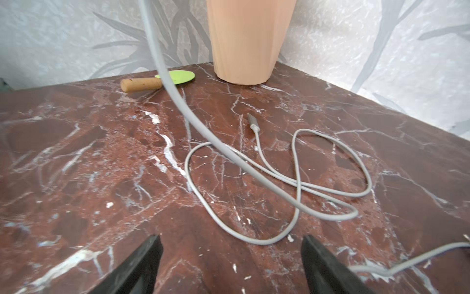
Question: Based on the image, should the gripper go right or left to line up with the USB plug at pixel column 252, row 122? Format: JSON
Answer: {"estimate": "right"}

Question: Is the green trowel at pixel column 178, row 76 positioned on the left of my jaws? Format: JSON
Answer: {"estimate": true}

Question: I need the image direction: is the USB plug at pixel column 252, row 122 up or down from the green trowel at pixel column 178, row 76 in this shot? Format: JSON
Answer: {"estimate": "down"}

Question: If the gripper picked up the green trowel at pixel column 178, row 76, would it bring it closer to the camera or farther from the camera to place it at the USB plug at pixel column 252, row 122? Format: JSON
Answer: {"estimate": "closer"}

